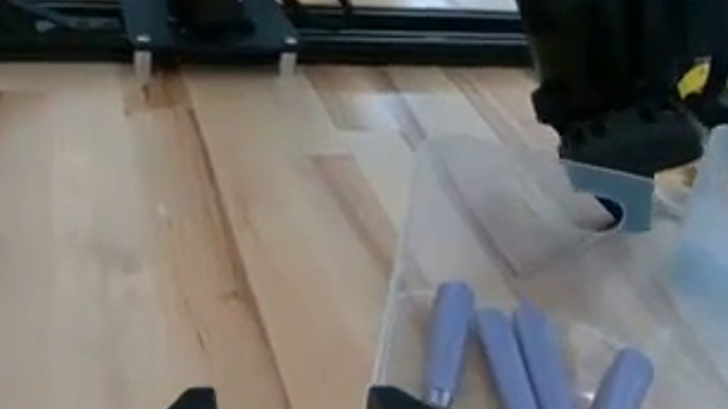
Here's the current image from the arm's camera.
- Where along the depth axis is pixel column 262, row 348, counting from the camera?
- 33.9 cm
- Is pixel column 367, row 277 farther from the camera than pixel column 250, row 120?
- No
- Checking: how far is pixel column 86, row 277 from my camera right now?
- 35.3 cm
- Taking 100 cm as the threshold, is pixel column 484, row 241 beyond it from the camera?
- No
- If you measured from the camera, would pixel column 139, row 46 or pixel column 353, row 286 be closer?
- Pixel column 353, row 286
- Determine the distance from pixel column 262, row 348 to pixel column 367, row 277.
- 8.0 cm
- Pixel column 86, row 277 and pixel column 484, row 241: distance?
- 21.8 cm
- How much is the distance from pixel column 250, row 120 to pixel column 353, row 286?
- 16.9 cm
